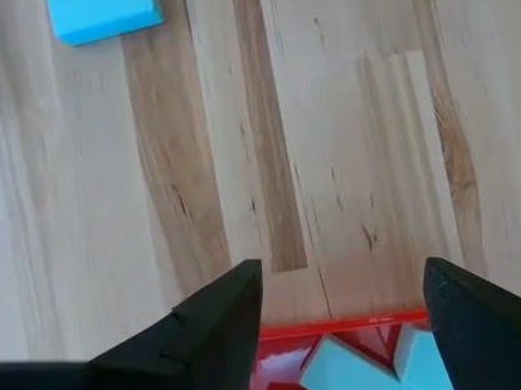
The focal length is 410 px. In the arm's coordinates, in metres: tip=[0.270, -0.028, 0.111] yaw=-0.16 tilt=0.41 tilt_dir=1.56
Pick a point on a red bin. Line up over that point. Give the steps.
Red bin: at (334, 328)
Going straight down, the gripper lands at: (344, 254)
Error right in the picture ≈ -0.007 m
Error up in the picture ≈ -0.041 m
Picture right, in the arm's axes = (cos(yaw), sin(yaw)) = (cos(-0.16), sin(-0.16)) = (0.987, -0.159)
Picture up, in the arm's axes = (-sin(yaw), cos(yaw)) = (0.159, 0.987)
Move = error right × picture right + error up × picture up = -0.007 × (0.987, -0.159) + (-0.041) × (0.159, 0.987) = (-0.013, -0.039) m
New position = tip + move = (0.270, -0.028) + (-0.013, -0.039) = (0.257, -0.067) m
Length of the move = √((-0.013)² + (-0.039)²) = 0.041 m
Already lined up (within 0.02 m)? 0.041 ≥ 0.02, so no
